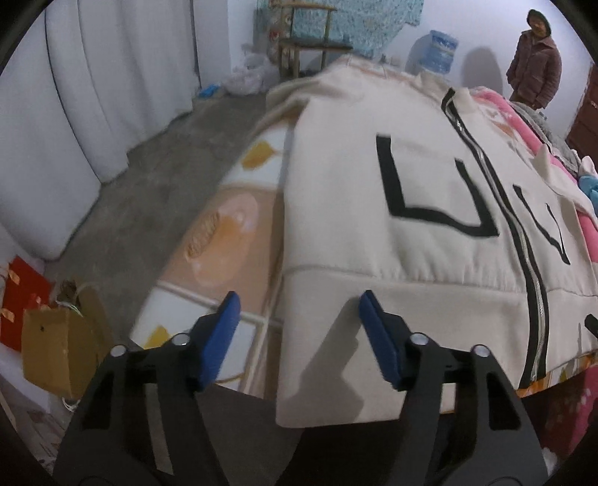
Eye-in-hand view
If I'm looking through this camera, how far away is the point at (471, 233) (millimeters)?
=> The point at (471, 233) sits about 169 mm away.
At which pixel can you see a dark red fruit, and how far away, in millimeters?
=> I don't see the dark red fruit anywhere in the frame.
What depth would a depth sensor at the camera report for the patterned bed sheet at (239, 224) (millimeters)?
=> About 171 mm from the camera.
